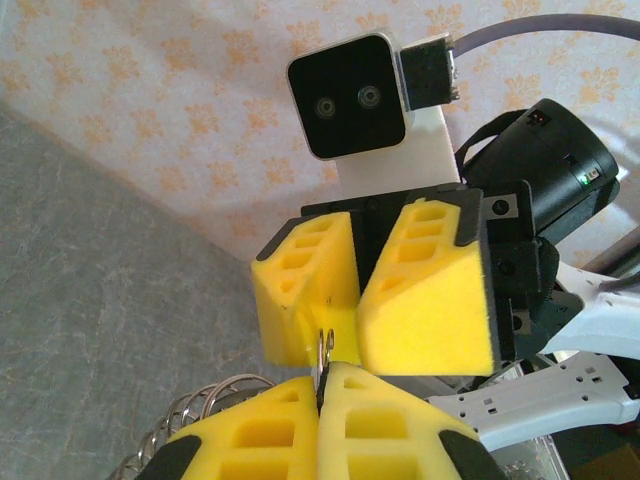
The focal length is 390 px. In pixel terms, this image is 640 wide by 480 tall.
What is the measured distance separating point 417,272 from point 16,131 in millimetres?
697

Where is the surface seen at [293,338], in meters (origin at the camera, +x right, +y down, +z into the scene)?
(-0.005, 0.023, 0.094)

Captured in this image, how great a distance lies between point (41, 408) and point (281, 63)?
499 mm

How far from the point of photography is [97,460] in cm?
35.1

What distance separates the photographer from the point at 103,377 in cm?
40.5

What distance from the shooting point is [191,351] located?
1.610 feet

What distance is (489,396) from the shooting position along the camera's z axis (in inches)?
16.31

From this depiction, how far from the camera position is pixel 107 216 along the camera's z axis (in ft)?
1.866

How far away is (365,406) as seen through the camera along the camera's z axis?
0.234 feet

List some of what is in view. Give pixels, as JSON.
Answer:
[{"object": "keyring", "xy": [322, 346]}]

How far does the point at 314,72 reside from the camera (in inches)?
6.07

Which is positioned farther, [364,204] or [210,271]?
[210,271]

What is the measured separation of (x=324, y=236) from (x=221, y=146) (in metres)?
0.548

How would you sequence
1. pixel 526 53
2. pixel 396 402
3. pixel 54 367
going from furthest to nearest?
pixel 526 53 > pixel 54 367 > pixel 396 402

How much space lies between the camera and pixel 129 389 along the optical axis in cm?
41.3

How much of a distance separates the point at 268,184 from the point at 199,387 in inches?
13.16

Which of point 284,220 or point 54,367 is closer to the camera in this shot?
point 54,367

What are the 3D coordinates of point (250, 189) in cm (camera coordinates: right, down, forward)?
(-10.9, -8.7, 66.4)
